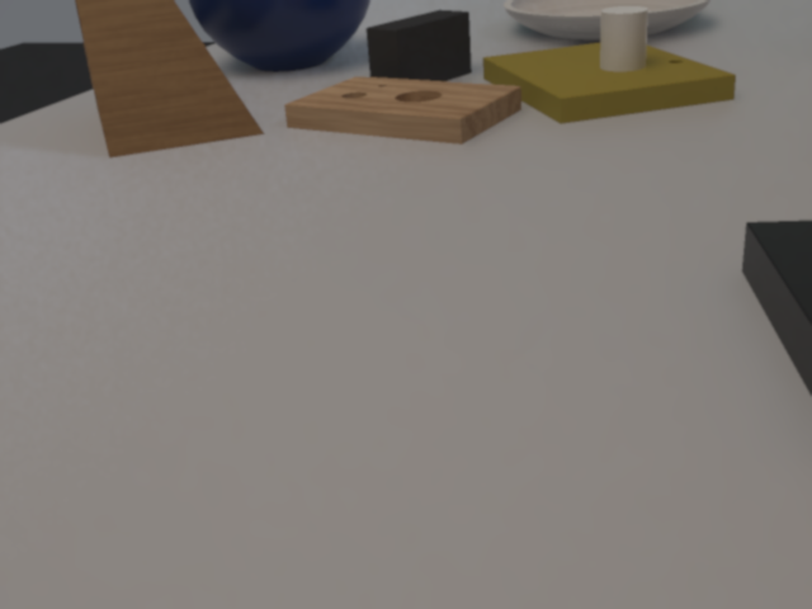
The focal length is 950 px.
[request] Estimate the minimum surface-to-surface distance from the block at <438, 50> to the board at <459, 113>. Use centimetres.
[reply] About 1.0cm
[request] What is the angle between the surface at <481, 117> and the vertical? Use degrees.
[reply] About 1 deg
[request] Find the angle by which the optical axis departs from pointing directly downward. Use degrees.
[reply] About 65 deg
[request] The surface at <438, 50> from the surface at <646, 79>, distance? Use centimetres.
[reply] About 12.6cm
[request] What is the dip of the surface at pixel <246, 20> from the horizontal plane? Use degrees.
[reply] About 72 deg
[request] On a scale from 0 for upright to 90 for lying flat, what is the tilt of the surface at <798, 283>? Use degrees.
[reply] About 90 deg
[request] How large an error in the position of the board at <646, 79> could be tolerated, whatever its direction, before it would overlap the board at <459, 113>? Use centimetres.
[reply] About 0.6cm
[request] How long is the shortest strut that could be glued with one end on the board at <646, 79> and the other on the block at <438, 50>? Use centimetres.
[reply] About 1.6cm
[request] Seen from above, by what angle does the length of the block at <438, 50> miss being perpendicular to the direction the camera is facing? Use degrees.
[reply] About 48 deg
